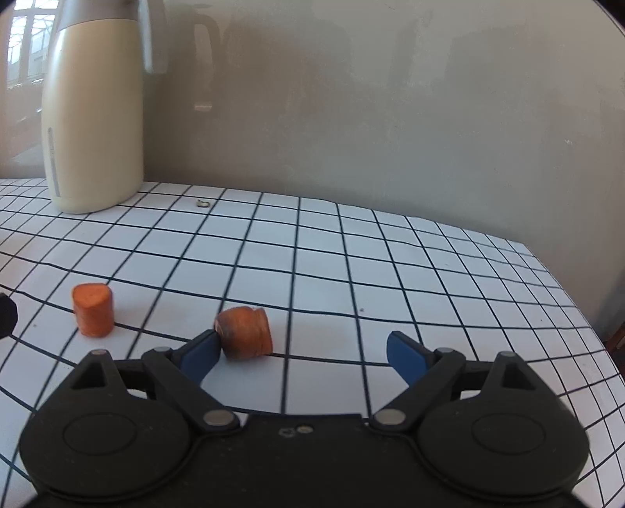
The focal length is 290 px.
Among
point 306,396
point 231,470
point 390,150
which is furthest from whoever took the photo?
point 390,150

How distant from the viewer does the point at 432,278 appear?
0.871 ft

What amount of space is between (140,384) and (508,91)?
0.489 meters

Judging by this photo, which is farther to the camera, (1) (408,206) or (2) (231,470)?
(1) (408,206)

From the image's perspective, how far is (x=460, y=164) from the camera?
352 millimetres

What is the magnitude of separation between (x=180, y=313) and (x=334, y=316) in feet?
0.353

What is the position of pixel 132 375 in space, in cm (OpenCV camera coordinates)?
(-5.4, 3.4, 7.4)

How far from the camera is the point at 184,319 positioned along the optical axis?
7.02 inches

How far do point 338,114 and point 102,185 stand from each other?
0.290 metres

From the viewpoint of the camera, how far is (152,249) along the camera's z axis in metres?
0.230

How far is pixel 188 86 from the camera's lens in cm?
30.0

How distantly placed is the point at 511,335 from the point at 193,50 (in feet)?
1.556

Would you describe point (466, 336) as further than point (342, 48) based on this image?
No

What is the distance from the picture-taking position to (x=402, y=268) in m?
0.271

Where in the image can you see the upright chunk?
[93,310]

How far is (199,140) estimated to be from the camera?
0.342 meters

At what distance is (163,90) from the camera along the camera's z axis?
0.299m

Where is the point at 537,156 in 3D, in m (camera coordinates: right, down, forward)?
(0.368, -0.173, 0.330)
